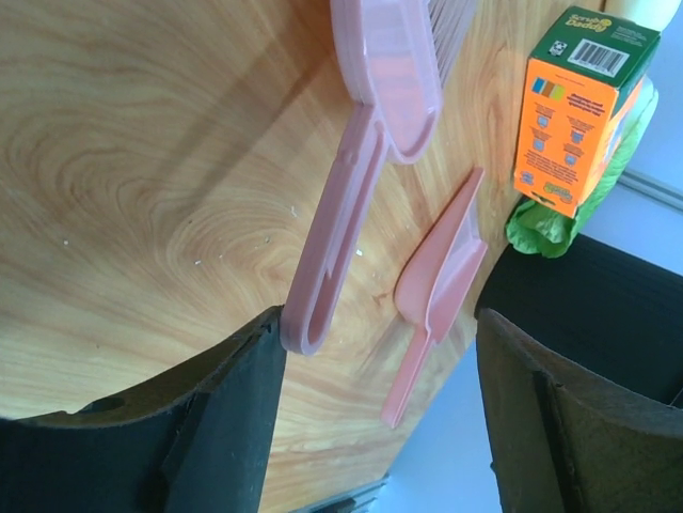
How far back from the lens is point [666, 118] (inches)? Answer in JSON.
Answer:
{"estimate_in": 26.9}
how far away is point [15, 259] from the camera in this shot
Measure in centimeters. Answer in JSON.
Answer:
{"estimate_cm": 12.5}
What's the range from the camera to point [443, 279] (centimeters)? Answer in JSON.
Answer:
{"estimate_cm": 40.2}
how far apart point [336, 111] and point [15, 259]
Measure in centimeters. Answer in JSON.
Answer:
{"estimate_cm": 12.3}
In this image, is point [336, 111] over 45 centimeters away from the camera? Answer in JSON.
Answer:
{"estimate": false}
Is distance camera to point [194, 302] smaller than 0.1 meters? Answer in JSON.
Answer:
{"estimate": false}
